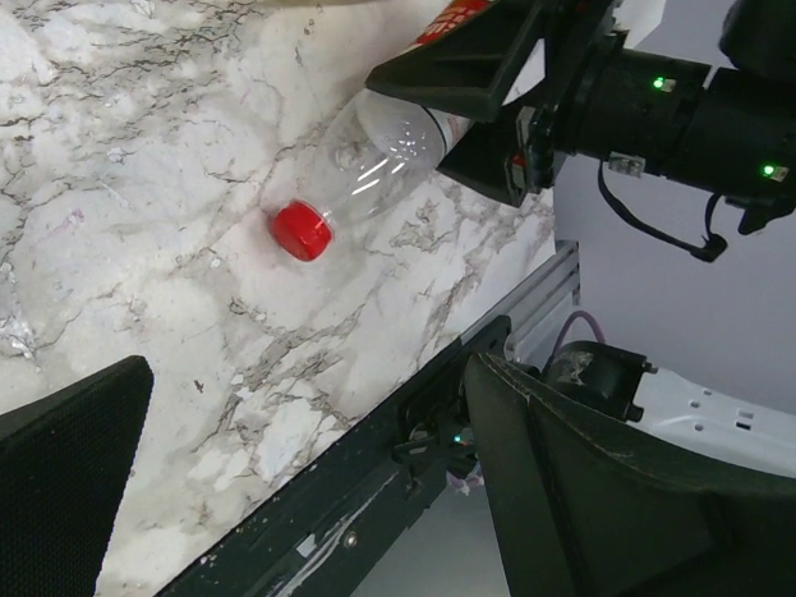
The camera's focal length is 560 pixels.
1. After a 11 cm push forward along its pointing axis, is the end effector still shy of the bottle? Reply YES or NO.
YES
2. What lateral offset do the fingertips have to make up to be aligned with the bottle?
right: 4.6 cm
